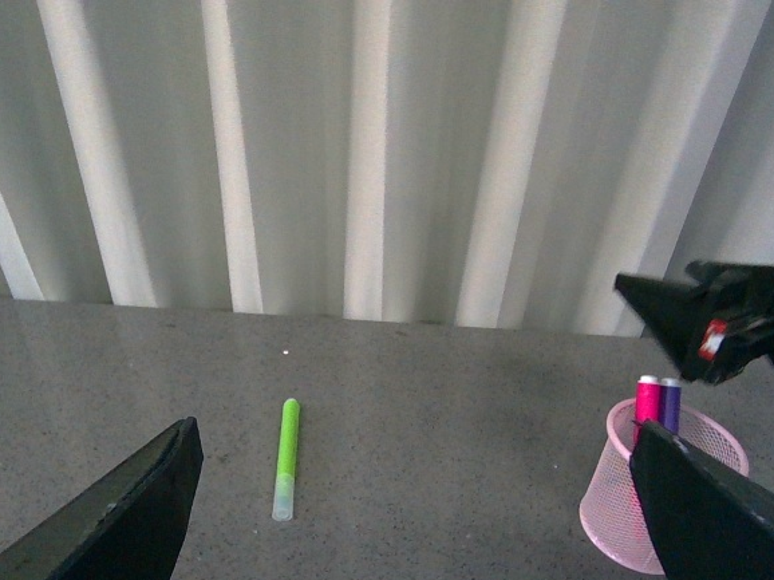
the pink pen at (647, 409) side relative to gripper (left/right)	Right.
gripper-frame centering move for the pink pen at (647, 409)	Right by 189 millimetres and down by 163 millimetres.
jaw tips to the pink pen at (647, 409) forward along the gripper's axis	213 millimetres.
